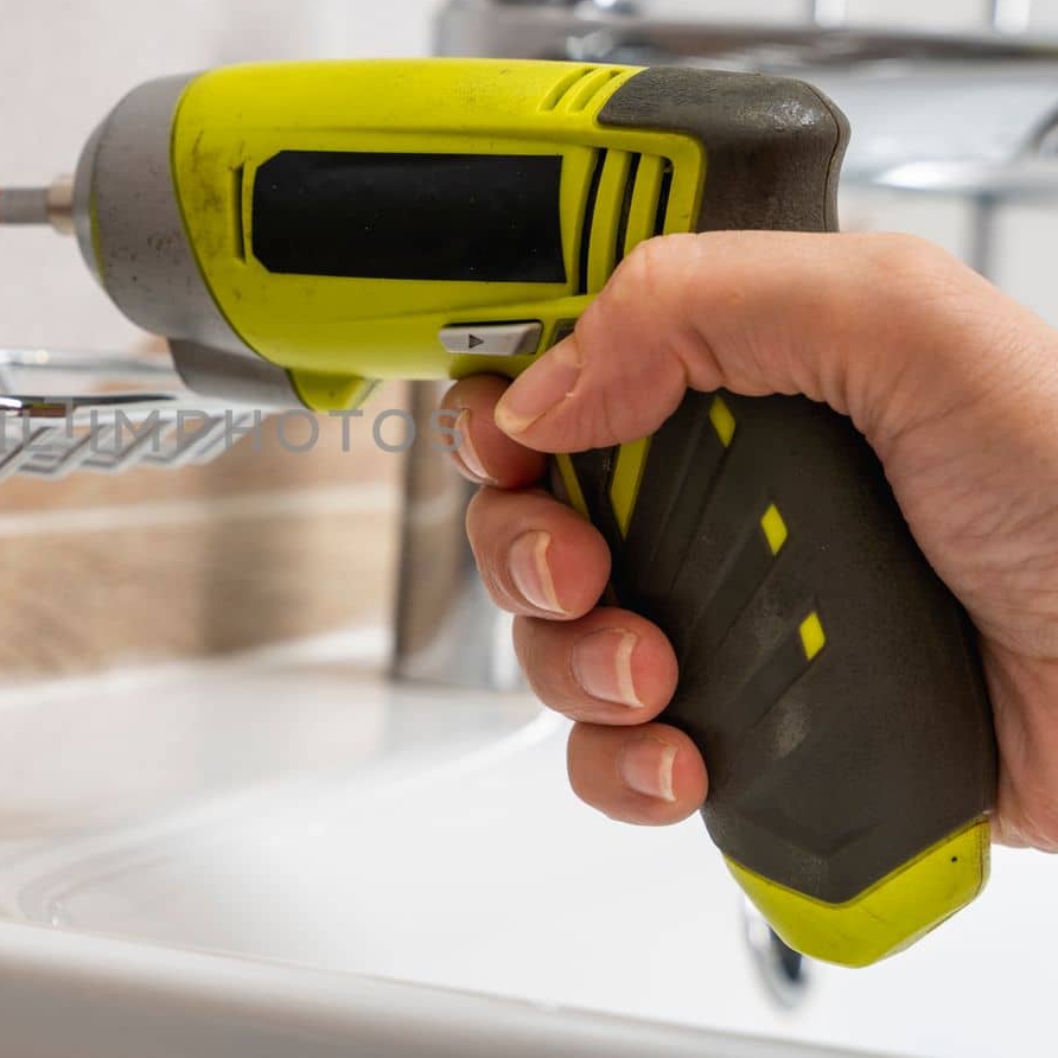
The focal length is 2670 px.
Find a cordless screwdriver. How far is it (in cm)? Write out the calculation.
Location: (501, 279)
Edge pixels: (216, 70), (994, 801)
Size in the image = √((994 − 216)² + (801 − 70)²) = 1068 px
True size ≈ 17.7 cm
Distance = focal length × true size / size in the image = 2670 × 17.7 / 1068 = 44.2 cm
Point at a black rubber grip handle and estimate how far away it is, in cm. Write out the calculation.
Location: (797, 579)
Edge pixels: (690, 70), (873, 958)
Size in the image = √((873 − 690)² + (958 − 70)²) = 907 px
True size ≈ 14.7 cm
Distance = focal length × true size / size in the image = 2670 × 14.7 / 907 = 43.3 cm
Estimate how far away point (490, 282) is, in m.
0.446
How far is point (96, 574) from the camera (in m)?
0.680
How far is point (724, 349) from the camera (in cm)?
42.8
